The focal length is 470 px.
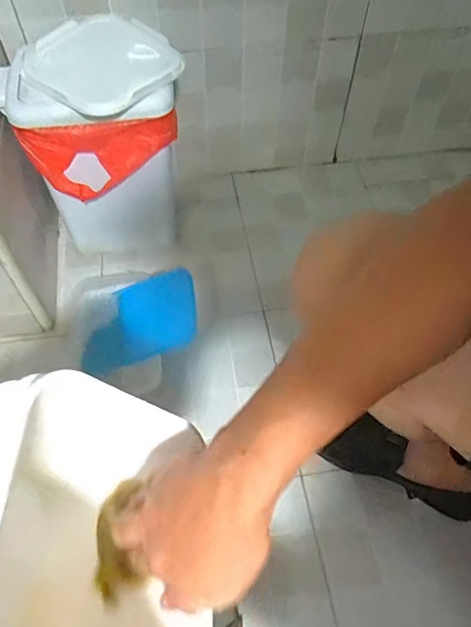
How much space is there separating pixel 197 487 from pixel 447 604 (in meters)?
0.50

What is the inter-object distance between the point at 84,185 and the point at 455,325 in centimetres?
64.5

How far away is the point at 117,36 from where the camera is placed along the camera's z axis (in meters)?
0.72

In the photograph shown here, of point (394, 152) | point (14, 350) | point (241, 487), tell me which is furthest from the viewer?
point (394, 152)

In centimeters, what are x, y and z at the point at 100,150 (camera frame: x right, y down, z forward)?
(-21.4, -25.8, 72.7)

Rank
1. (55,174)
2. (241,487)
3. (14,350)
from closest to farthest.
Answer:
(241,487), (55,174), (14,350)

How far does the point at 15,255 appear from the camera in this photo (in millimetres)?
717

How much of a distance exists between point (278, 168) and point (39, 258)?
57.9 cm

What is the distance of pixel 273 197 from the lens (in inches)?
39.79

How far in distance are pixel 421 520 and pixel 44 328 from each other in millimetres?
676

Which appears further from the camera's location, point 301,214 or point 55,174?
point 301,214

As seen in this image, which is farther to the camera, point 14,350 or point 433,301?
point 14,350

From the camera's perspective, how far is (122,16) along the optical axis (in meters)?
0.75

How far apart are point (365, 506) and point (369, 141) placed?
0.79 metres

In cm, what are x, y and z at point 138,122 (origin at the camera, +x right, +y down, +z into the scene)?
(-14.7, -29.0, 69.7)

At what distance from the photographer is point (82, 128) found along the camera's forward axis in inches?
26.94

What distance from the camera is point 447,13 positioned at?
36.70 inches

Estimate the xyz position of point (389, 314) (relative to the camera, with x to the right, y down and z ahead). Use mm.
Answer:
(107, 0, 329)

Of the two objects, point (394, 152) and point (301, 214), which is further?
point (394, 152)

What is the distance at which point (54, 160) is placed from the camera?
0.72 m

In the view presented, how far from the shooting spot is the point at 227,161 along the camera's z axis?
1052mm

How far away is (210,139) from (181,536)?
85.4 centimetres

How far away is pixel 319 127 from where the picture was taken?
104.0cm
